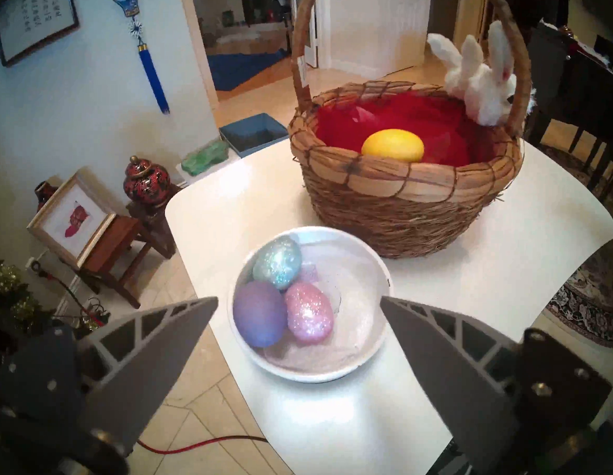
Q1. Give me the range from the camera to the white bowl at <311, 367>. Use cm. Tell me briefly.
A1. 18.4 cm, roughly.

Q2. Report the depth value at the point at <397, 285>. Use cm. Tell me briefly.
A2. Somewhere near 26.6 cm.

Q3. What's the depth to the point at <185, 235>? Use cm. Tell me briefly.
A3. Around 32.9 cm.

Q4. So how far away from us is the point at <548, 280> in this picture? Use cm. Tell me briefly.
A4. Approximately 25.2 cm.

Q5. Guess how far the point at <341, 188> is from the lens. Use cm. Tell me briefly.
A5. Roughly 22.1 cm from the viewpoint.

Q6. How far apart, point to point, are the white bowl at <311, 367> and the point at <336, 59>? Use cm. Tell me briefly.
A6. approx 368.4 cm

